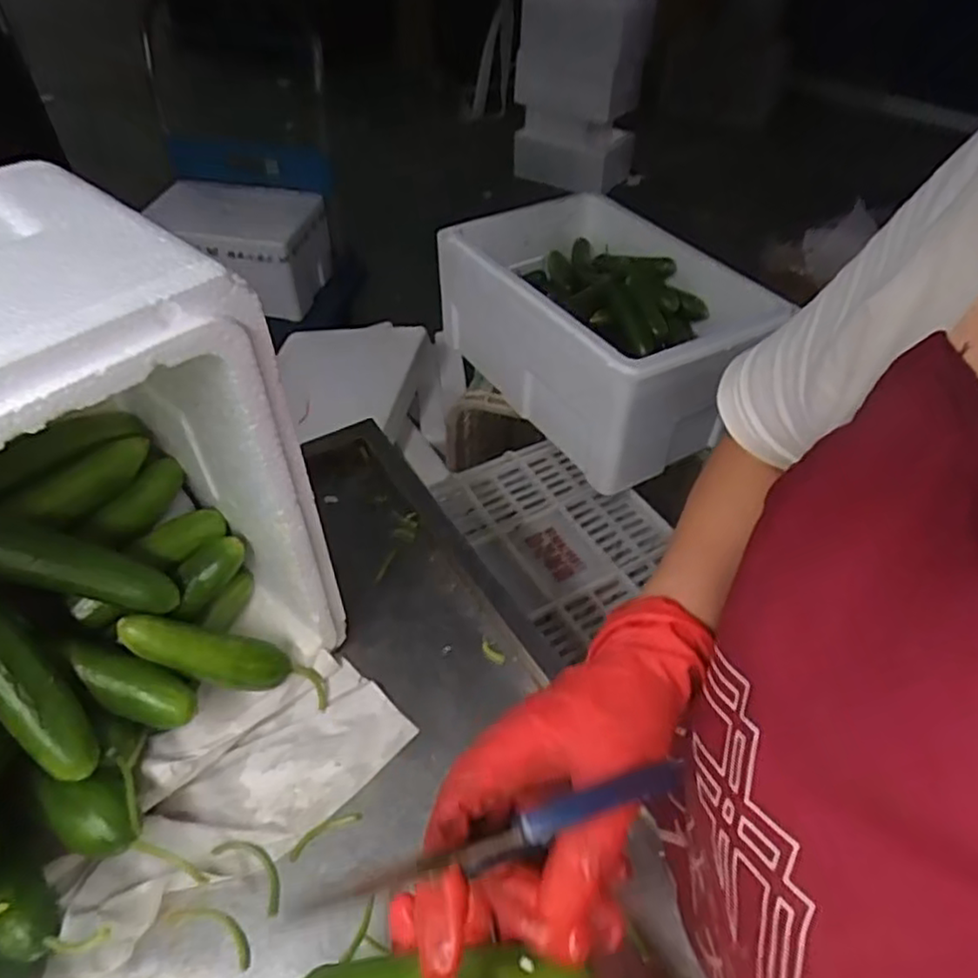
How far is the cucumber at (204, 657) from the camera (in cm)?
42.1
